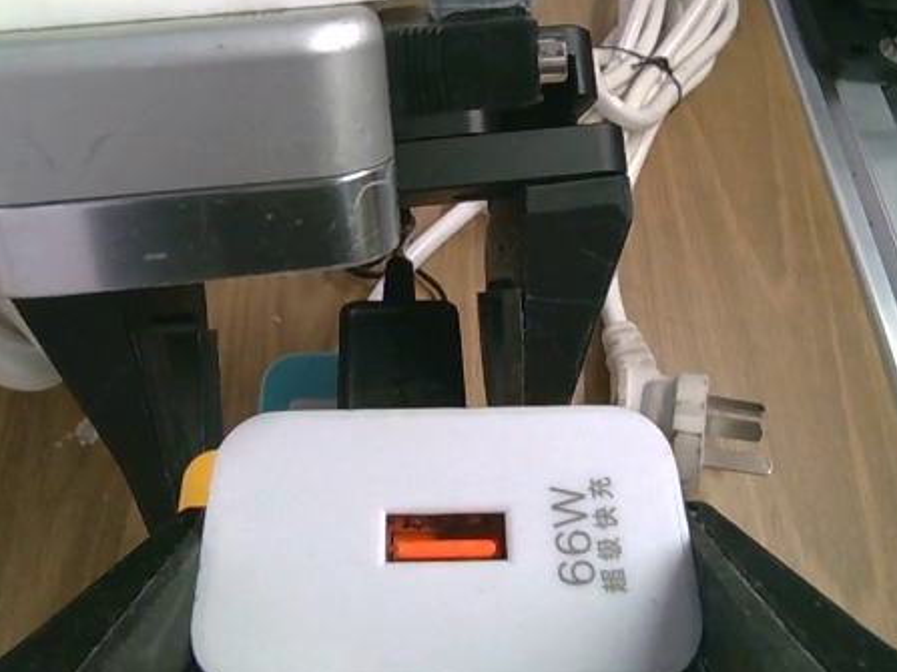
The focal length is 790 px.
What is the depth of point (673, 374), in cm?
26.2
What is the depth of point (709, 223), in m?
0.299
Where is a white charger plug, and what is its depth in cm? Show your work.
Pixel: (454, 556)
Edge pixels: (201, 564), (691, 564)
Apparent span = 691 - 201 = 490 px
True span ≈ 4.9 cm
Distance = focal length · true span / apparent span = 790 · 4.9 / 490 = 7.9 cm
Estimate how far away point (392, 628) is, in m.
0.075
